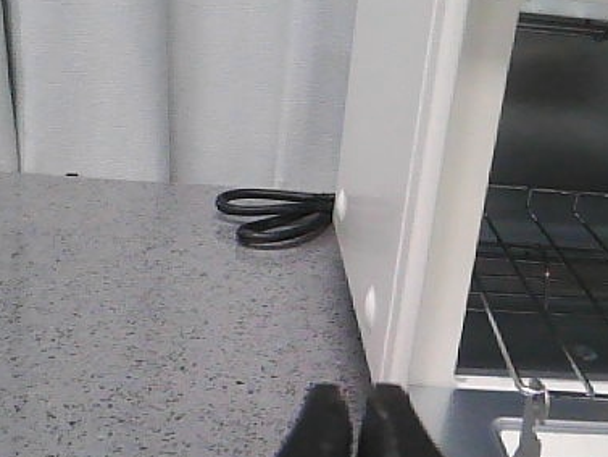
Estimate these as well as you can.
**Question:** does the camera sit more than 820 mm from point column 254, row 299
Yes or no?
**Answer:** no

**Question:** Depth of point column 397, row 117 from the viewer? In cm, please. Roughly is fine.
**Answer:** approx. 29 cm

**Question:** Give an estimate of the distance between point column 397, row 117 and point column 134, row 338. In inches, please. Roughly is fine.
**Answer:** approx. 7 in

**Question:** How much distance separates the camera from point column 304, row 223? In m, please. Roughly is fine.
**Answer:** approx. 0.54 m

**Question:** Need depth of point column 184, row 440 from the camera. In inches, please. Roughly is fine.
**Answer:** approx. 13 in

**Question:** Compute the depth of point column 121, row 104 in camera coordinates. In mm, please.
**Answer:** approx. 582 mm

